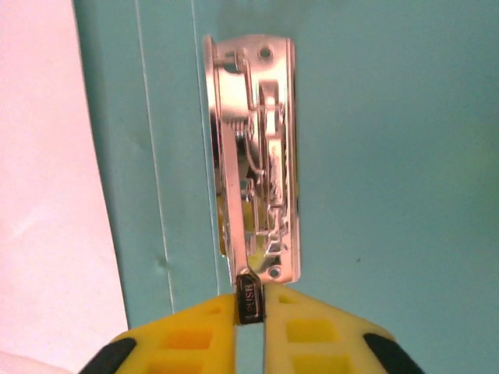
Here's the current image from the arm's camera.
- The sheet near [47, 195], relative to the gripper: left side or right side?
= left
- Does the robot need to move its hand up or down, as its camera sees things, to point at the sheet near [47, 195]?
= up
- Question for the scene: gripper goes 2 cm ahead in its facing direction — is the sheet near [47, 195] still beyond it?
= Yes.
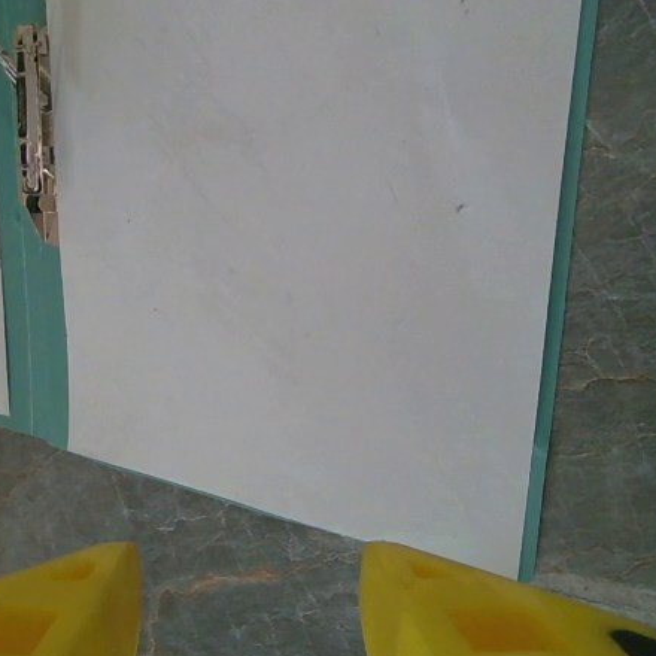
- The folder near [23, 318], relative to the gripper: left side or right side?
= left
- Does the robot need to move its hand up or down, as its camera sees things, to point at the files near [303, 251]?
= up
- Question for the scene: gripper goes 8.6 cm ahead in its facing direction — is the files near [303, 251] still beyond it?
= Yes.
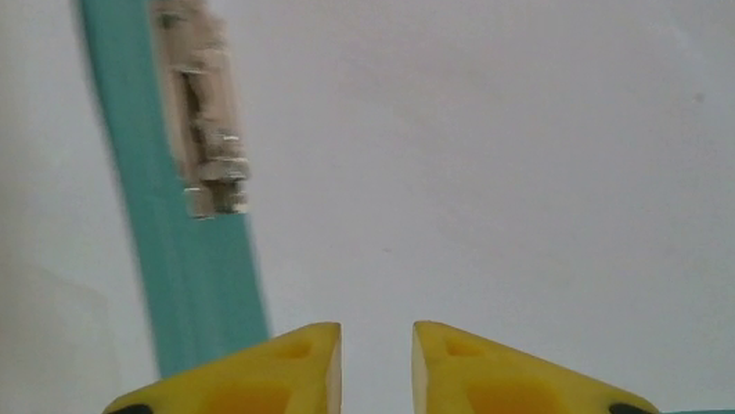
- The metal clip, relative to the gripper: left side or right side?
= left
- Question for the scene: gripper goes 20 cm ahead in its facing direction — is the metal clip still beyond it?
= No.
